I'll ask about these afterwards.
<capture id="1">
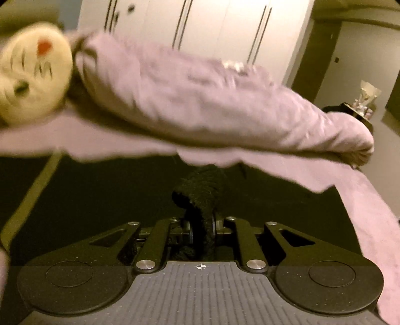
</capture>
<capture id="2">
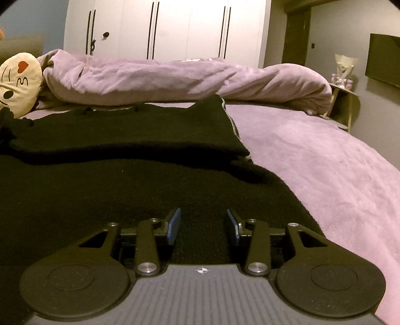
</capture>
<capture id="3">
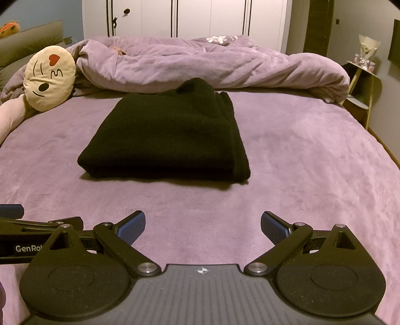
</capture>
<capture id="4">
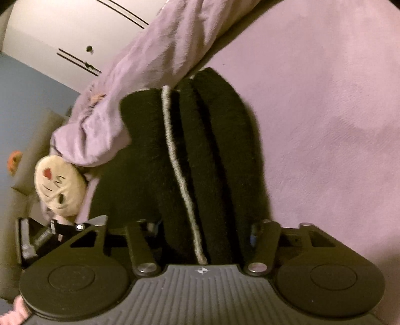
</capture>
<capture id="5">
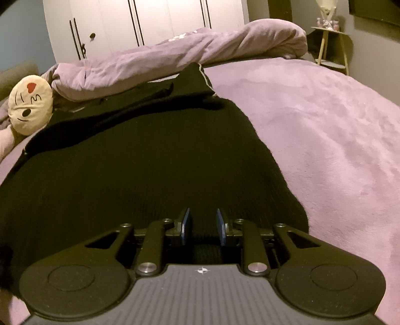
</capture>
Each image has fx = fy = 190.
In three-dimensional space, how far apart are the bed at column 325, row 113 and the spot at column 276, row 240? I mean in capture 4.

0.10 metres

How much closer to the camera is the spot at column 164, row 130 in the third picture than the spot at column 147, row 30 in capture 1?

1.21 metres

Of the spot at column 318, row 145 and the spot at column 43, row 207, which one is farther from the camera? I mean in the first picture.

the spot at column 318, row 145

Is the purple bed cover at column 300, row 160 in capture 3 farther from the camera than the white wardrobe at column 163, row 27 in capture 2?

nope

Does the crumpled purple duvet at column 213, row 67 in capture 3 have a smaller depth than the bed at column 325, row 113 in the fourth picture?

nope

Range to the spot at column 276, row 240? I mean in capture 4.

0.07 metres

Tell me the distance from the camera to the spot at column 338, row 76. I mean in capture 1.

2.03 metres

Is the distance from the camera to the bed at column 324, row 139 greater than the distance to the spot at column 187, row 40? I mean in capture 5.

nope

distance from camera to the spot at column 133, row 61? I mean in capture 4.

0.32 metres

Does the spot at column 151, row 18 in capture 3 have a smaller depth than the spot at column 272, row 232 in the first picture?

nope

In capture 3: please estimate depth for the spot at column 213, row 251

0.21 metres

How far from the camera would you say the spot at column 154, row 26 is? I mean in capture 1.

1.47 metres

